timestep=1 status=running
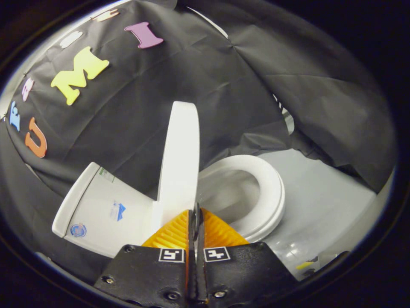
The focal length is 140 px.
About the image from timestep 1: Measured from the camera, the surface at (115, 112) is 699 mm away.
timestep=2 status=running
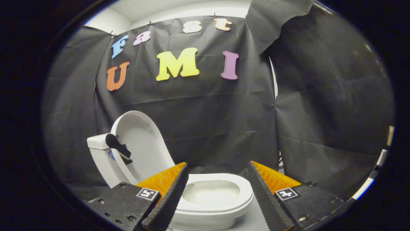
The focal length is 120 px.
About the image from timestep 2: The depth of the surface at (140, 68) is 985 mm.
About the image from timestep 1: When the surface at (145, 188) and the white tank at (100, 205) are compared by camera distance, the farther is the surface at (145, 188).
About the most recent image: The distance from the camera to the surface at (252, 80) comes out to 947 mm.
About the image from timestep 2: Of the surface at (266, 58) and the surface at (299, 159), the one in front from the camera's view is the surface at (299, 159).
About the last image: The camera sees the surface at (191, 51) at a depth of 960 mm.
